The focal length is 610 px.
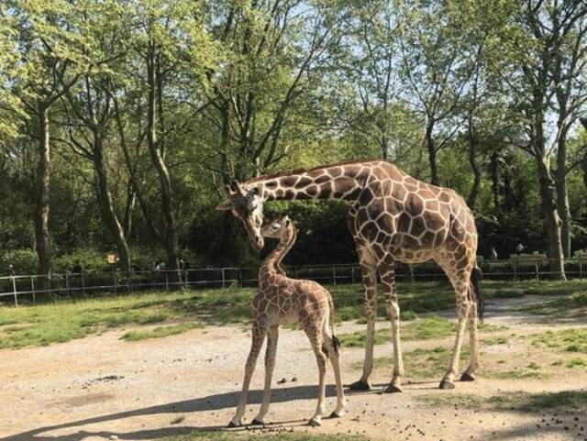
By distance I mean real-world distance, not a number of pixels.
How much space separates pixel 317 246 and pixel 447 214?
2346 cm

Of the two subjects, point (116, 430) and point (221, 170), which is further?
point (221, 170)

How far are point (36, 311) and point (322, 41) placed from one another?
17.2 metres

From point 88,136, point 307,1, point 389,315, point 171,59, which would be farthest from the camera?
point 88,136

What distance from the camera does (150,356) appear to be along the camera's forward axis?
11.6 meters

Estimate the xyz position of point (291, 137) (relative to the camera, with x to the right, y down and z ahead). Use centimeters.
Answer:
(-12, -423, 3084)

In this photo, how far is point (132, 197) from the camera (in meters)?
36.7

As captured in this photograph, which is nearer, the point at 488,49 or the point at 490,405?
the point at 490,405

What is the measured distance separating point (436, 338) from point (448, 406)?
14.6ft

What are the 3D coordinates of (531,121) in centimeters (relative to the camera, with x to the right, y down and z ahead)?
(910, -379, 2328)

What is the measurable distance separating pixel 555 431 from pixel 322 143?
26.7 meters

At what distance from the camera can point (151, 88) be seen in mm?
24719

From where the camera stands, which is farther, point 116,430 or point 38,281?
point 38,281

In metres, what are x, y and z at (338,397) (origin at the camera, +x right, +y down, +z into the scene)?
(0.52, 2.02, 6.95)

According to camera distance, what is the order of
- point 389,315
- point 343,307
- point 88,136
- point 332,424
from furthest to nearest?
point 88,136 → point 343,307 → point 389,315 → point 332,424

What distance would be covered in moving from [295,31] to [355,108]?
5.41 m

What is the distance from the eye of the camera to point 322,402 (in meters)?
6.67

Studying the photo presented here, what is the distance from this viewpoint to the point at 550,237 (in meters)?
25.9

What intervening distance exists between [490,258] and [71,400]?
2888 centimetres

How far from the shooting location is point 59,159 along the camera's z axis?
40531 millimetres

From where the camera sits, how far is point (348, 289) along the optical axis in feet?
76.1

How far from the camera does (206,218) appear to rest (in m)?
34.4

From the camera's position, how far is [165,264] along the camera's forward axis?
32750mm
